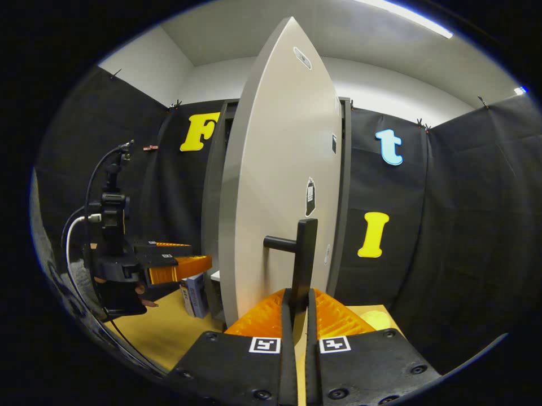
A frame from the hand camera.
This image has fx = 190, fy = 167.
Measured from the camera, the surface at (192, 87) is 1.084 m away.
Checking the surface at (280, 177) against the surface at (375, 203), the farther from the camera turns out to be the surface at (375, 203).
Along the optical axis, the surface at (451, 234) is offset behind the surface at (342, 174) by 0.186 m.
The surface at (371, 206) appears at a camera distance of 0.896 m.
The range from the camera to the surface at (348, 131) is 0.389 m.
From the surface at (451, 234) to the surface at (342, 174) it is 0.838 m.
